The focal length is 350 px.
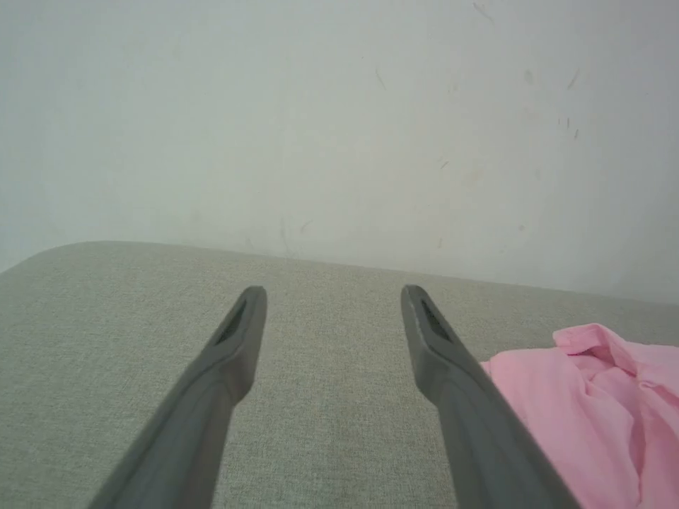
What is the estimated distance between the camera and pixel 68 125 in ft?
1.71

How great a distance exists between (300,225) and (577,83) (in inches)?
17.84

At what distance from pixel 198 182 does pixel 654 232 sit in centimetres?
75.7

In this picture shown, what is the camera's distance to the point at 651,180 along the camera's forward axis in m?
0.52

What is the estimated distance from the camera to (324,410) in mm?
238

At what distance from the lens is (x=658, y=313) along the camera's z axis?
0.44 m

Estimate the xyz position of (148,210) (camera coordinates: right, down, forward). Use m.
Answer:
(-0.317, -0.074, 0.583)

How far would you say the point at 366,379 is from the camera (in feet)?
0.87

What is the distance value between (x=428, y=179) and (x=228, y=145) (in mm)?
310

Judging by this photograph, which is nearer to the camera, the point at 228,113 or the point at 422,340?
the point at 422,340

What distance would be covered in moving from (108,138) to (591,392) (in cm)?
65.8

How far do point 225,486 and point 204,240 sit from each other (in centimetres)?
47.1

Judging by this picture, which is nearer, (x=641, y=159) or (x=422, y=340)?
(x=422, y=340)

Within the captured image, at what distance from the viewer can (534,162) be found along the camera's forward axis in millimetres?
515

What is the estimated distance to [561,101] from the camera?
0.47 meters

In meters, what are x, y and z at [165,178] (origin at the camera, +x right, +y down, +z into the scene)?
(-0.276, -0.121, 0.556)

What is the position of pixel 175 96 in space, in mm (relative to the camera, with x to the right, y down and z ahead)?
(-235, -227, 496)

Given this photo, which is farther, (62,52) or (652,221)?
(652,221)

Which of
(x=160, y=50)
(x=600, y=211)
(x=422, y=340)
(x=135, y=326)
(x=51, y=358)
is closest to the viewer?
(x=422, y=340)

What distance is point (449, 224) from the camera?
57.0cm

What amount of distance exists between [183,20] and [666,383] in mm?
611

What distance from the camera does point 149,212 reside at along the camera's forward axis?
58.6cm

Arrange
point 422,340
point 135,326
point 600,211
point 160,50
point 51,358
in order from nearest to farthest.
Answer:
point 422,340, point 51,358, point 135,326, point 160,50, point 600,211
